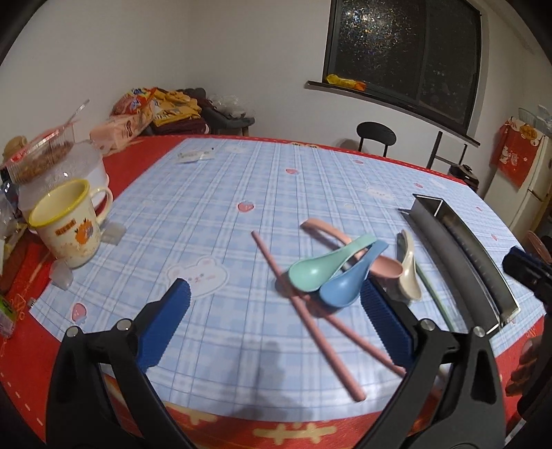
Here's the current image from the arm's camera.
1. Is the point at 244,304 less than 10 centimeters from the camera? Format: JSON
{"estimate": false}
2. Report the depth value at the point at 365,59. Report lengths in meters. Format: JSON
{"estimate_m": 1.01}
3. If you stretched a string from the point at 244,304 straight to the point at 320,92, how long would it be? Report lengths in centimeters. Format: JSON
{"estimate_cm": 129}
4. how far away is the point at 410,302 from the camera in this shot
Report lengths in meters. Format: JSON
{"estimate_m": 0.20}
